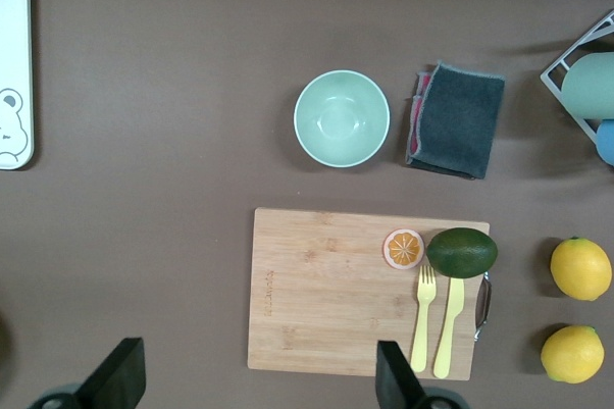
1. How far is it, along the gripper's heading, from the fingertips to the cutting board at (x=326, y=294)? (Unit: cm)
approx. 38.8 centimetres
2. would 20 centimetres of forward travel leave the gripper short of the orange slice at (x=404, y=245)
yes
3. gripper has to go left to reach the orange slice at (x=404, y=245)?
no
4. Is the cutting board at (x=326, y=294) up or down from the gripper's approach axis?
down
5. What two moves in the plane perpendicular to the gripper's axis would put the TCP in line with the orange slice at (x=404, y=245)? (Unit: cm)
right by 17.3 centimetres, then down by 3.8 centimetres
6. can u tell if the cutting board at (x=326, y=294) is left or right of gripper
right
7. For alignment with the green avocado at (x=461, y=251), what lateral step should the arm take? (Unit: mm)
right by 230 millimetres
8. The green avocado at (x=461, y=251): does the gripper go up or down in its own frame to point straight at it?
down
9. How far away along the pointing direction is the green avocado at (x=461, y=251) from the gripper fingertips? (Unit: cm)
approx. 32.7 centimetres
